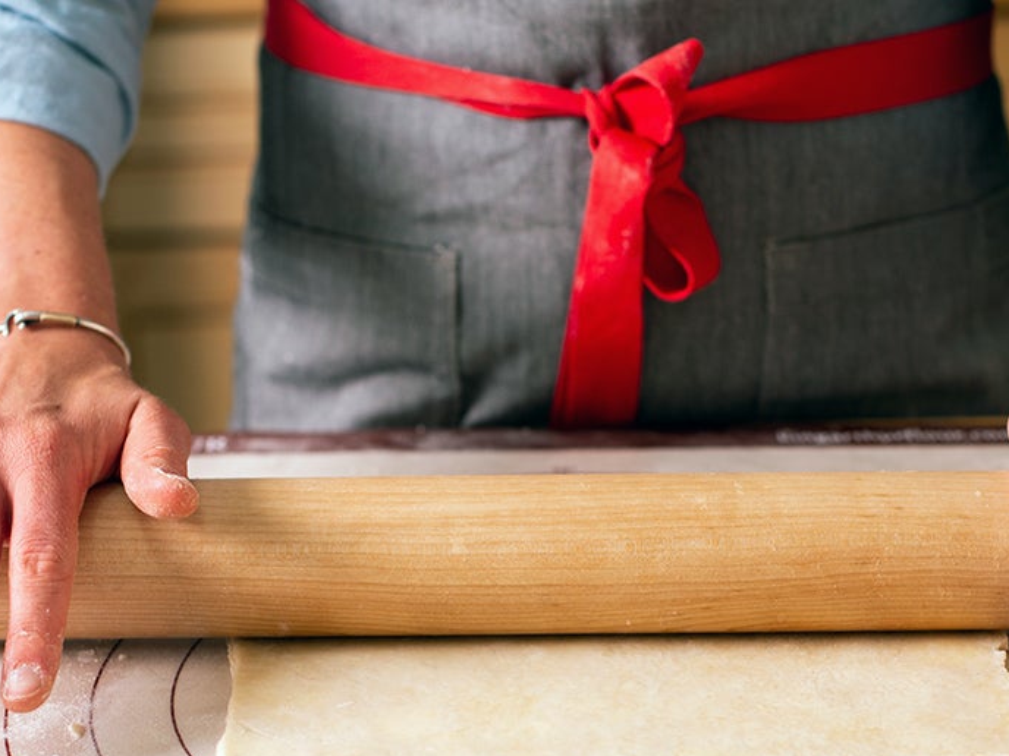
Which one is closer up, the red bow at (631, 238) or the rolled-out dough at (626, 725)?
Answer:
It looks like the rolled-out dough is nearer.
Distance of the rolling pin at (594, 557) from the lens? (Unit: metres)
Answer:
About 0.785 m from the camera.
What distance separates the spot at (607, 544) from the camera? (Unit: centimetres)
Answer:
Roughly 78.7 cm.
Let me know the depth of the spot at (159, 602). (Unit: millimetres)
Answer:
About 790 mm.
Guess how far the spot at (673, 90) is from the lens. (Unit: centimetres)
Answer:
About 91.4 cm.
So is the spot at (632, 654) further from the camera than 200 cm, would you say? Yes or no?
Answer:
No.
